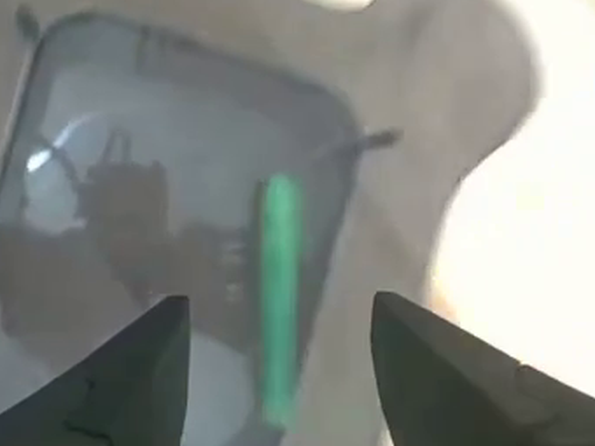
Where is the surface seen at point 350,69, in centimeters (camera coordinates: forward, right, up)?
(21.7, 1.9, 5.8)

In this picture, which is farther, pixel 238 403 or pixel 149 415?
pixel 238 403

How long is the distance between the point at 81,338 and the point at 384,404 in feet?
0.41

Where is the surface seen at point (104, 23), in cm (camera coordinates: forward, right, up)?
(18.8, -6.7, 6.9)

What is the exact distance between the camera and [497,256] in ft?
0.79

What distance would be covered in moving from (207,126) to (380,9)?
8.2cm

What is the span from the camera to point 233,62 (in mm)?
203

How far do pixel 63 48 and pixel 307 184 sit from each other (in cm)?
9.8

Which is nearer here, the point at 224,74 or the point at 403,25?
the point at 224,74

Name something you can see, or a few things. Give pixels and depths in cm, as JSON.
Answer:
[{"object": "green marker", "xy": [280, 296], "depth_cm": 21.0}]

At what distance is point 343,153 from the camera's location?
0.22 m

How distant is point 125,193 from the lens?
0.630 ft

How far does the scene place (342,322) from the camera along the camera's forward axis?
8.60 inches

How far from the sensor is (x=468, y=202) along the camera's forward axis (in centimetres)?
23.4

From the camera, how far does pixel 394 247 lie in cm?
22.4

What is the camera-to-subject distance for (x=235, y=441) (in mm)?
207

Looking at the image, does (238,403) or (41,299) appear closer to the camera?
(41,299)
